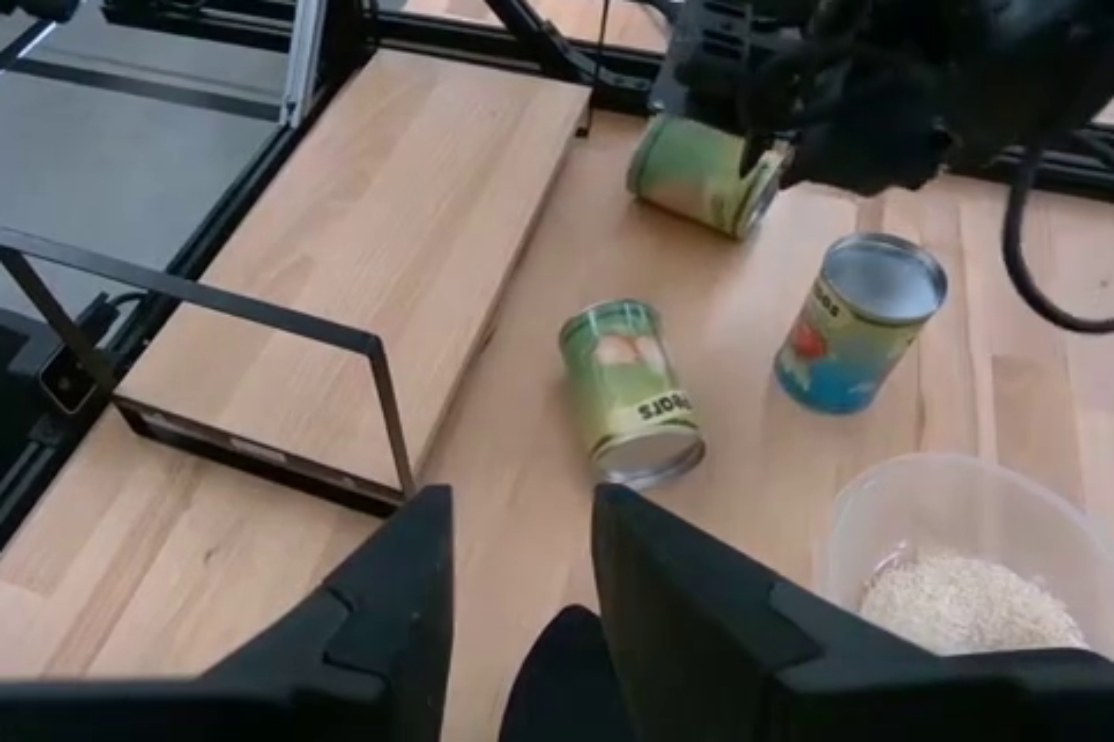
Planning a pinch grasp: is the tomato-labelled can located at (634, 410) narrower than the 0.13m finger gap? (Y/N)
Y.
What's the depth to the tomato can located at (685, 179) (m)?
0.559m.
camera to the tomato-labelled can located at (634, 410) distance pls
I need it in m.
0.418m.
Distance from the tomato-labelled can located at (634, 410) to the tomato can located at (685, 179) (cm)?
23.3cm.
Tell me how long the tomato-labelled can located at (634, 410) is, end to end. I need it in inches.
4.5in.
